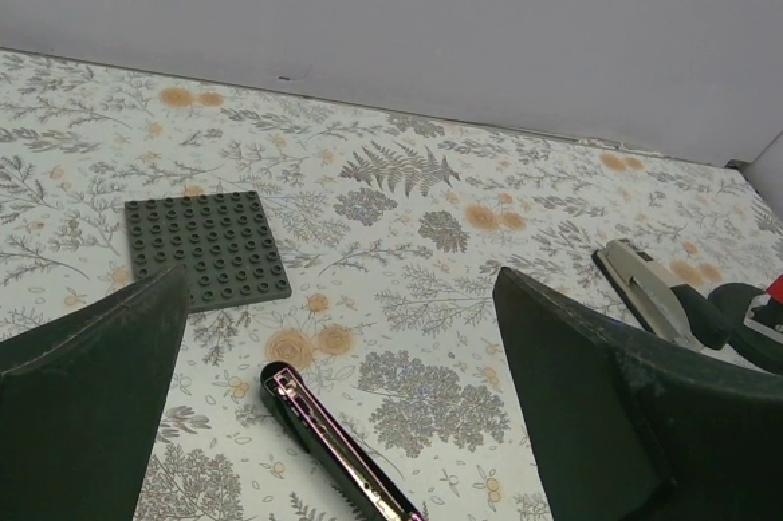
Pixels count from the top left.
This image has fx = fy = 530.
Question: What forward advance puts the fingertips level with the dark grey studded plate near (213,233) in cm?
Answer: 21.6

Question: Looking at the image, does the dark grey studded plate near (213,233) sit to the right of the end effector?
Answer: No

